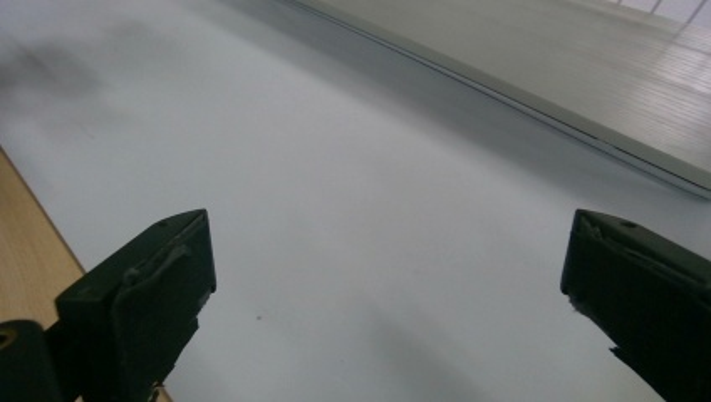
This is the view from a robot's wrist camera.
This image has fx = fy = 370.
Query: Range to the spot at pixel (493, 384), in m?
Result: 0.146
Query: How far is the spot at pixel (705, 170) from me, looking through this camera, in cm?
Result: 18.8
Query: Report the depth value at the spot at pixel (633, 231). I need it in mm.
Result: 77
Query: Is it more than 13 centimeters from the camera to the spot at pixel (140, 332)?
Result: No.
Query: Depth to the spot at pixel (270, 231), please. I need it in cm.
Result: 19.3
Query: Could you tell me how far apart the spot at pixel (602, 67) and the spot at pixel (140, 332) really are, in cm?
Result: 29.4
